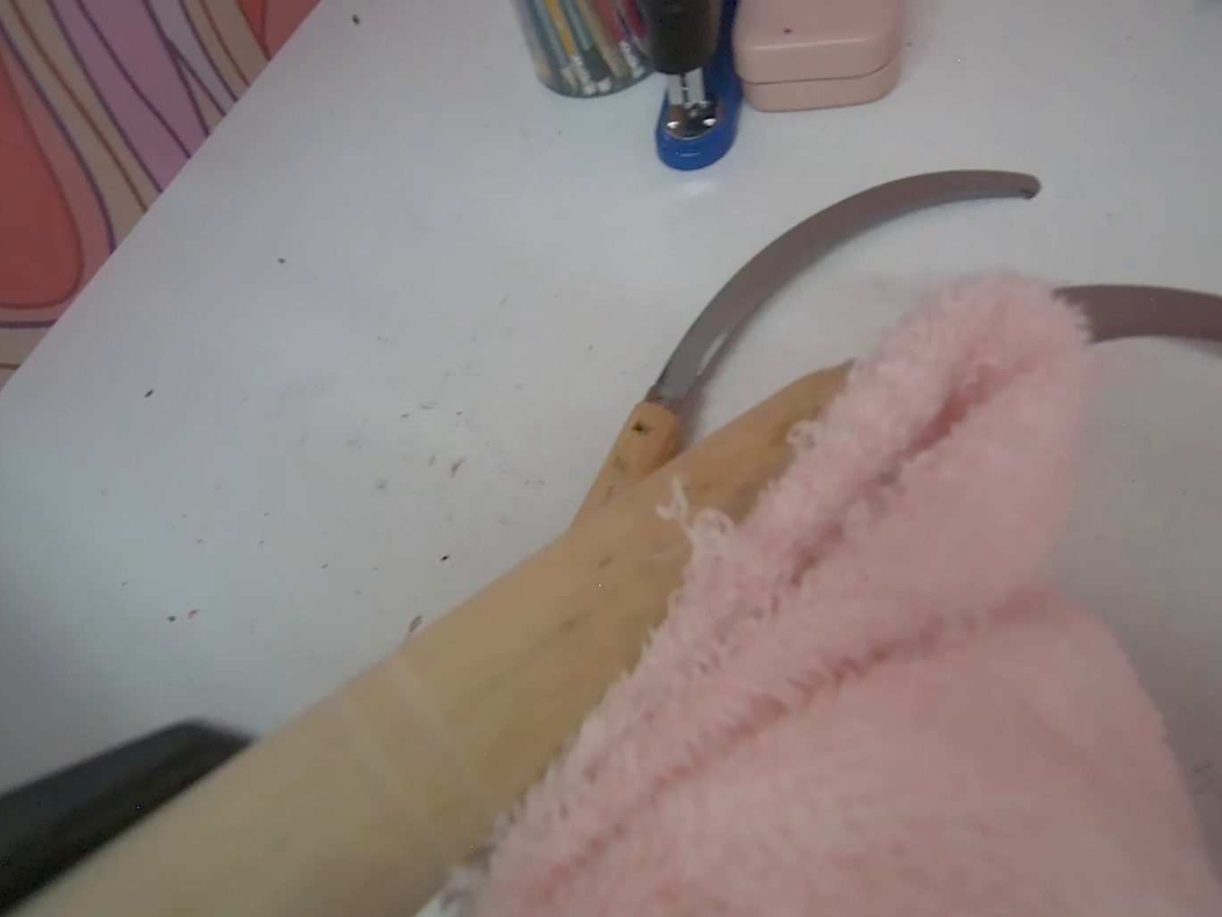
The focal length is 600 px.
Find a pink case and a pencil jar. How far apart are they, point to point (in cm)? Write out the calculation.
Pink case: pixel (816, 50), depth ≈ 24.2 cm
Pencil jar: pixel (585, 38), depth ≈ 28.2 cm
Difference in the image plane ≈ 10.5 cm
Depth difference = 28.2 - 24.2 = 4.0 cm
Distance = √(difference in the image plane² + depth difference²) = √(10.5² + 4.0²) = 11.2 cm
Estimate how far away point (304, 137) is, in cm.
35.3
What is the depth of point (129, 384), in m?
0.317
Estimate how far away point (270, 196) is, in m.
0.341
